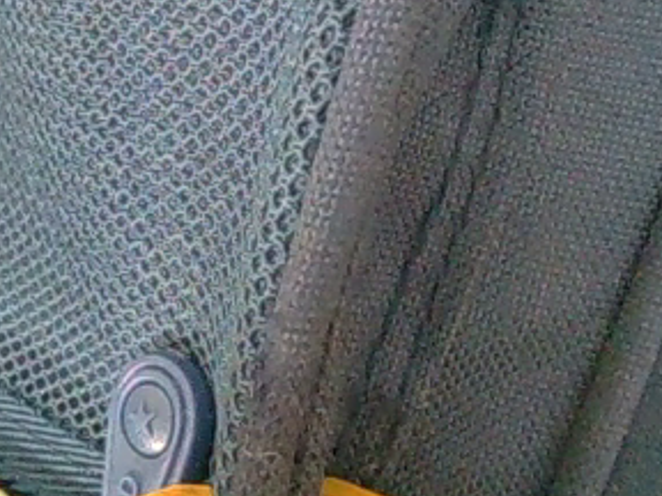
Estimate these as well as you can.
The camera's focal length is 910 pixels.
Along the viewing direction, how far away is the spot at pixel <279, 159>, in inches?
3 in

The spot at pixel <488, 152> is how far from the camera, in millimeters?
91 mm

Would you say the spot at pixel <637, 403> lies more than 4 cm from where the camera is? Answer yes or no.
yes

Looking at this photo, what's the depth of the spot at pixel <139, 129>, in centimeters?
10 cm

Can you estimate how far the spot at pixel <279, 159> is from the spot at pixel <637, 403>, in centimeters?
6 cm

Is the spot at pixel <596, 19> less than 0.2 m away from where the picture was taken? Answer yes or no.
yes

